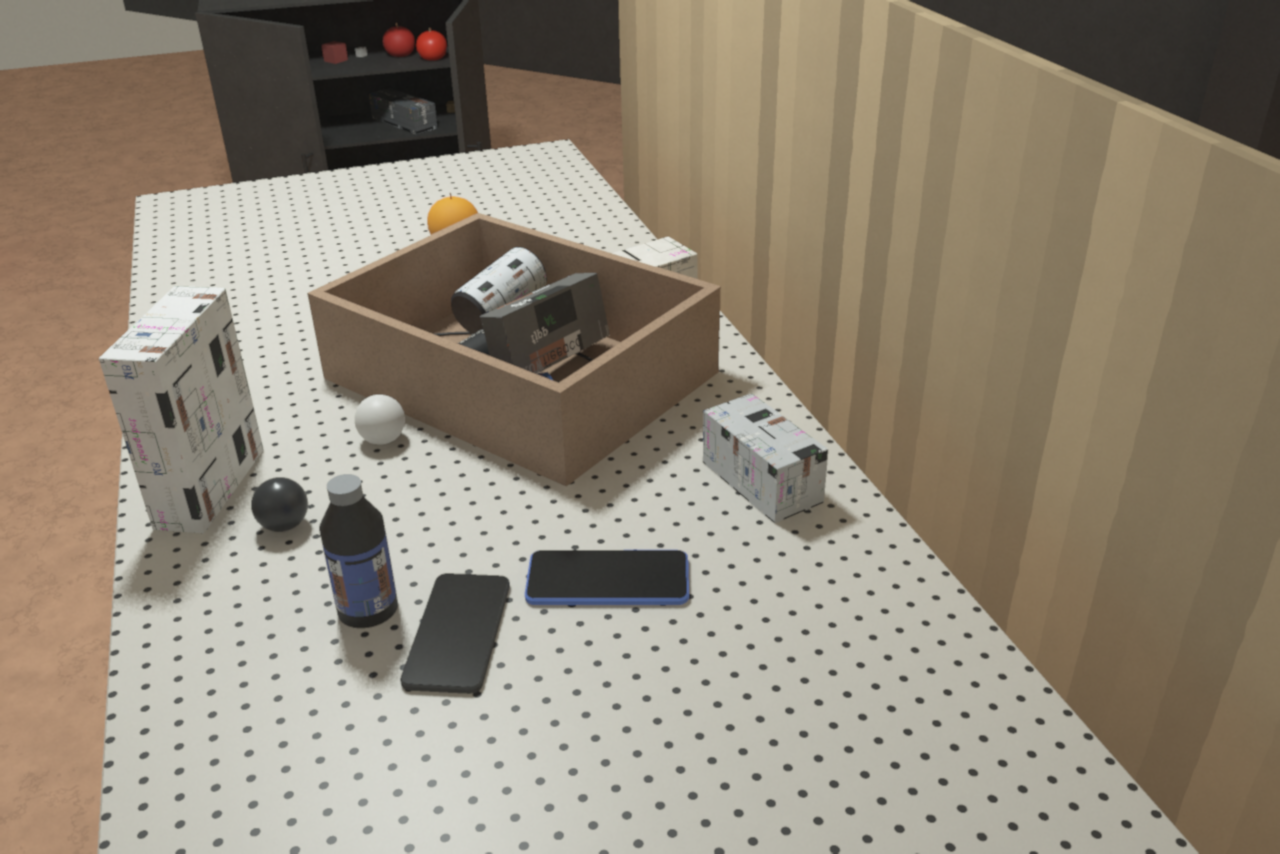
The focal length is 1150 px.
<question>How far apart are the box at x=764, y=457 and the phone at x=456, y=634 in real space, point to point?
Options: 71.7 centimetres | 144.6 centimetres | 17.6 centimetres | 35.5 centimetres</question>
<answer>35.5 centimetres</answer>
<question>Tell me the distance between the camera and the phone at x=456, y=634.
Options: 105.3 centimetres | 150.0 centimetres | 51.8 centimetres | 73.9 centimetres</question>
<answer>105.3 centimetres</answer>
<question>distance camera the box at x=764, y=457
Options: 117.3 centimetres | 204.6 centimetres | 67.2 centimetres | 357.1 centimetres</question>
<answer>117.3 centimetres</answer>
